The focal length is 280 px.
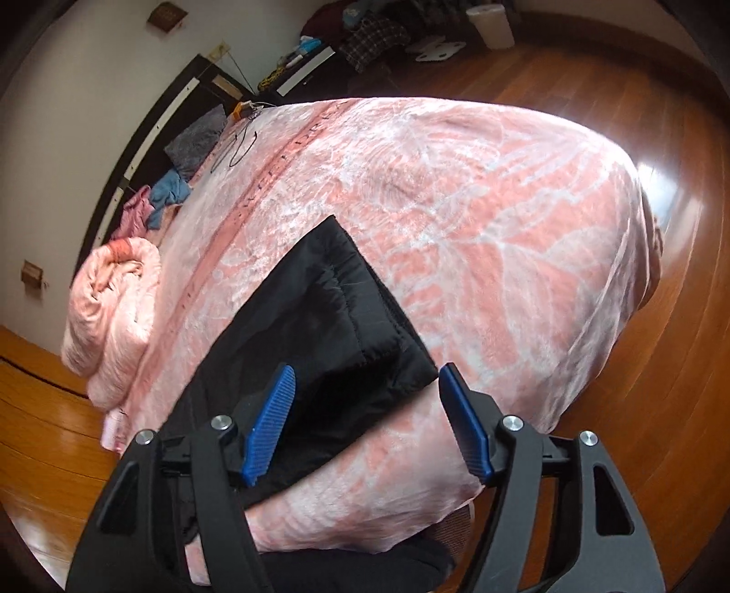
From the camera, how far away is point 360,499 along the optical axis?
186mm

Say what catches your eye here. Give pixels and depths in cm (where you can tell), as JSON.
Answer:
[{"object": "pants", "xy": [319, 319], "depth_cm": 22.6}, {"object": "headboard", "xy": [151, 122]}]

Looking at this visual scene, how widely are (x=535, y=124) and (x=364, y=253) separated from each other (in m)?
0.24

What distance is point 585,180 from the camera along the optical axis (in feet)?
0.56

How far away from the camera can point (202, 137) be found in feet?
3.91

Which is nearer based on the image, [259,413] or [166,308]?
[259,413]

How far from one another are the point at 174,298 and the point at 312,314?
2.114ft

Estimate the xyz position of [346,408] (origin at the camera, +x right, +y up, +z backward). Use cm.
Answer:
(-1.5, -8.1, -19.8)

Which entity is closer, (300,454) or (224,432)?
(224,432)

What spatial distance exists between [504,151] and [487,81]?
1217mm

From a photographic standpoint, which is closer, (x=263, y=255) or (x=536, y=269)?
(x=536, y=269)

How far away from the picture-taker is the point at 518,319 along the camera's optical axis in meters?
0.17

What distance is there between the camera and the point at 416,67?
1.31m

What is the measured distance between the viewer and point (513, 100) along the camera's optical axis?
32.22 inches

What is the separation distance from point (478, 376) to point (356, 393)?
0.09 meters

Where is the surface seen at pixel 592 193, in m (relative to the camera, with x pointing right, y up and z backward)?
(0.188, 0.088, -0.164)

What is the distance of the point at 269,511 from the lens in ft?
0.70

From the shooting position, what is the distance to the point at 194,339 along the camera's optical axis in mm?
456
